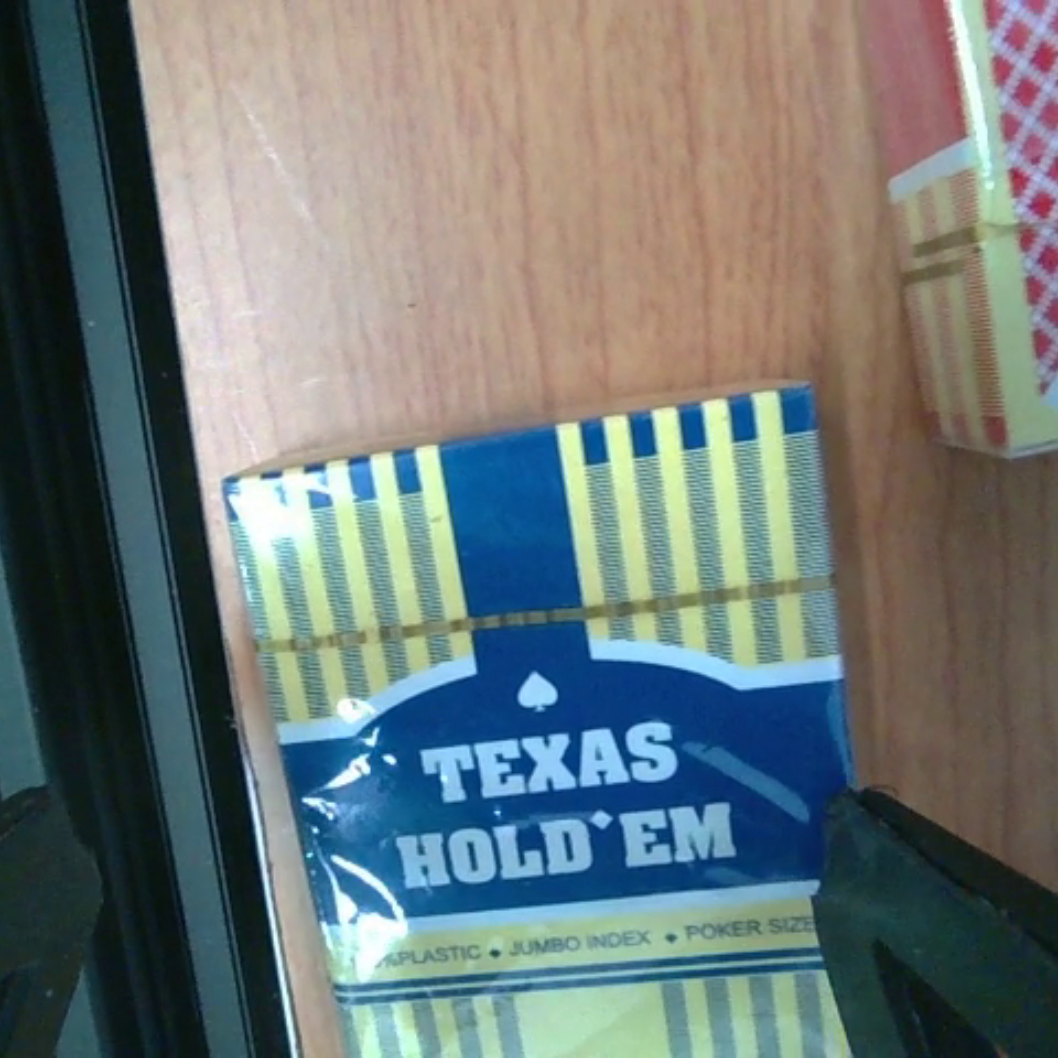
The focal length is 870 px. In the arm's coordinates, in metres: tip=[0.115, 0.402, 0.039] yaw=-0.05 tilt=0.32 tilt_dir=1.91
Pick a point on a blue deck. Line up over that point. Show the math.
Blue deck: pixel (541, 730)
Where the gripper would land: (458, 808)
Gap right in the image ≈ 0.010 m
Gap up in the image ≈ 0.009 m
Image right, in the arm's axes = (cos(yaw), sin(yaw)) = (cos(-0.05), sin(-0.05)) = (0.999, -0.050)
Image up, in the arm's axes = (-sin(yaw), cos(yaw)) = (0.050, 0.999)
Move = gap right * image right + gap up * image up = 0.010 * (0.999, -0.050) + 0.009 * (0.050, 0.999) = (0.010, 0.008) m
Target = tip + move = (0.115, 0.402) + (0.010, 0.008) = (0.125, 0.410) m
Distance to move = sqrt(0.010^2 + 0.008^2) = 0.013 m
Already lined up (within 0.02 m)? 0.013 < 0.02, so yes
